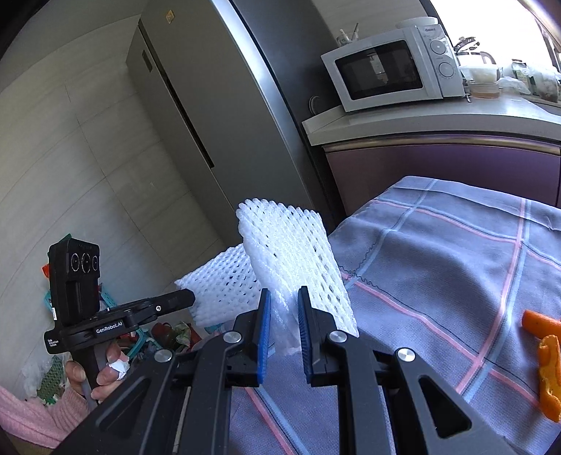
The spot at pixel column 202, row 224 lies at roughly one hundred forty-four centimetres from the camera.
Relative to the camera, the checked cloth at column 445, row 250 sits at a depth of eighteen centimetres.
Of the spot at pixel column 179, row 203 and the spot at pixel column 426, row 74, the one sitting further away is the spot at pixel column 179, row 203.
